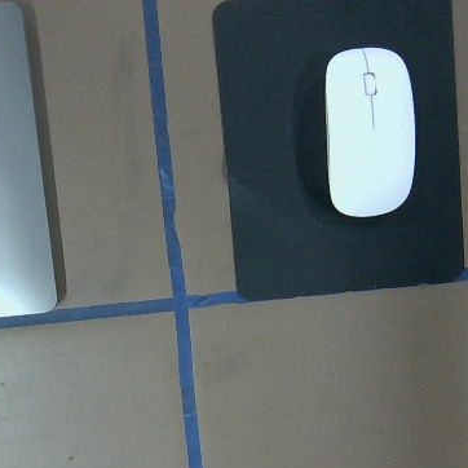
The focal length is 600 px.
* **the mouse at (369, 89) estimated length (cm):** 11.2
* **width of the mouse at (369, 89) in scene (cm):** 5.8
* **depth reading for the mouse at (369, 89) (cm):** 39.9
